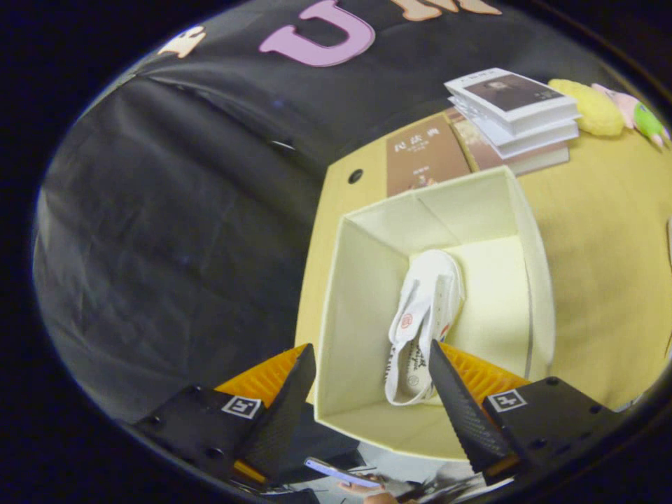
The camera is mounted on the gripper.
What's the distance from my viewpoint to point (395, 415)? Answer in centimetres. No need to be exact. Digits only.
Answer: 19
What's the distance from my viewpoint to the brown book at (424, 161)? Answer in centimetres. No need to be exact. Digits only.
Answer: 39
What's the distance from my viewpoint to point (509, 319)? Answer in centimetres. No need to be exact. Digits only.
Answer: 21
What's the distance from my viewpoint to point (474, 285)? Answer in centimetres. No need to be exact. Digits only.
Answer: 26
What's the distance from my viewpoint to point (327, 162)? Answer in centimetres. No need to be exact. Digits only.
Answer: 89
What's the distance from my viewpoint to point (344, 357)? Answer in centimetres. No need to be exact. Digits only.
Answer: 22
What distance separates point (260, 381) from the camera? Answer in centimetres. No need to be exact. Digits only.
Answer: 9
